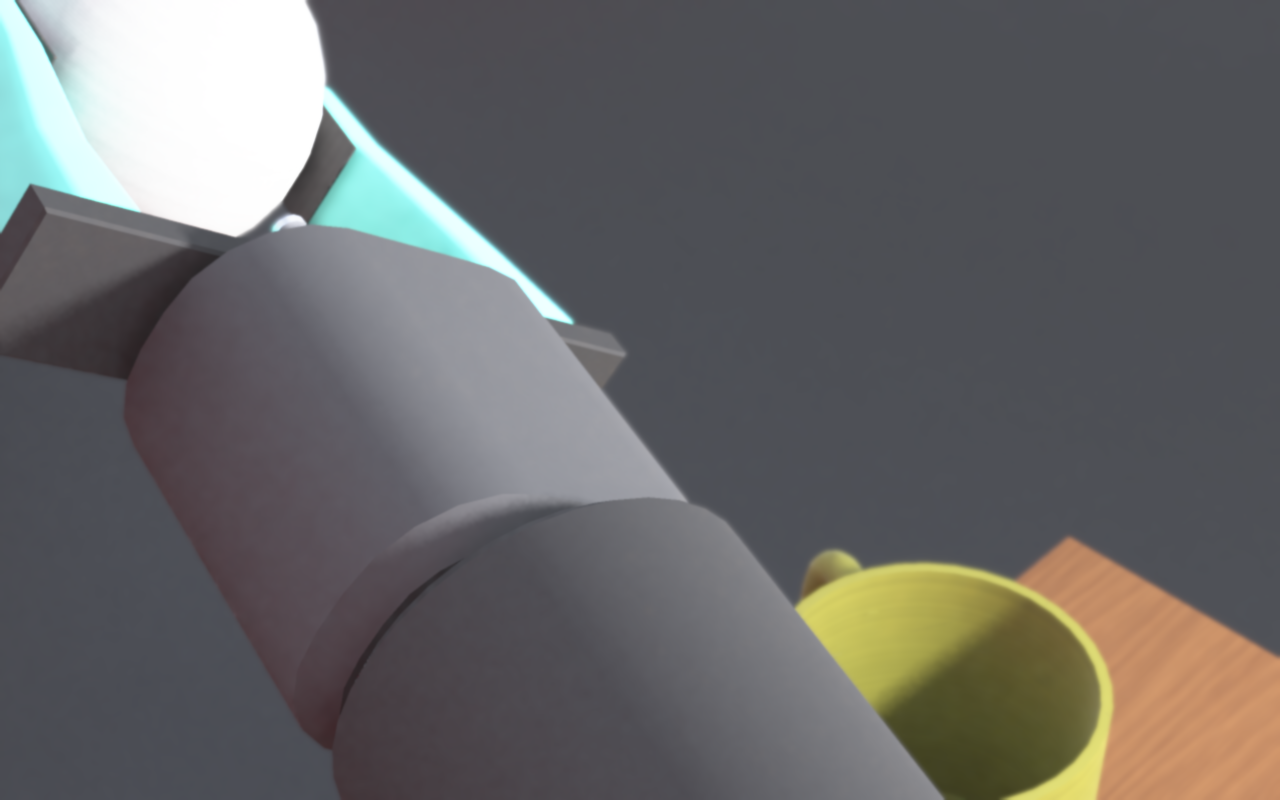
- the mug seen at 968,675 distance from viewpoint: 75.1 cm.
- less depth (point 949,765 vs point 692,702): Point 692,702.
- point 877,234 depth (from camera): 208.2 cm.
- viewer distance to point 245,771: 163.3 cm.
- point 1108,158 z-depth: 217.1 cm.
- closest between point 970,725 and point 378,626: Point 378,626.
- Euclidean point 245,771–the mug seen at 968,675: 95.6 cm.
